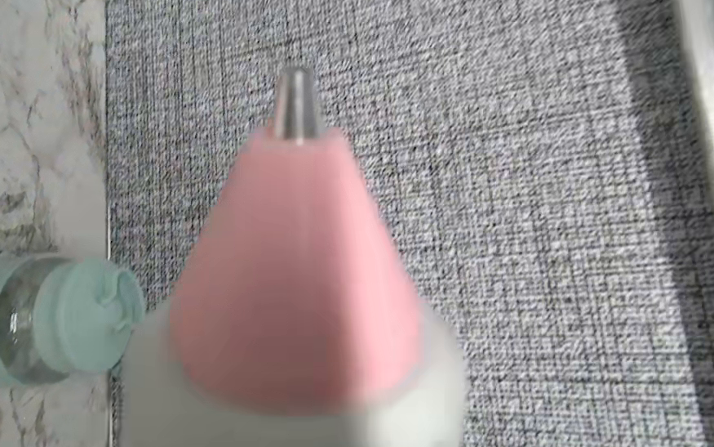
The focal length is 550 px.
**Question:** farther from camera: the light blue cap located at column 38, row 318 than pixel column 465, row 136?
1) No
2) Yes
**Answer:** 1)

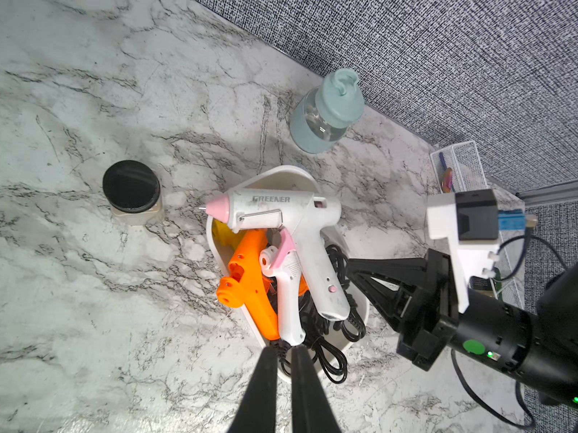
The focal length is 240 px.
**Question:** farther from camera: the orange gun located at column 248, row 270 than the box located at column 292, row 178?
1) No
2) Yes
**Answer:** 1)

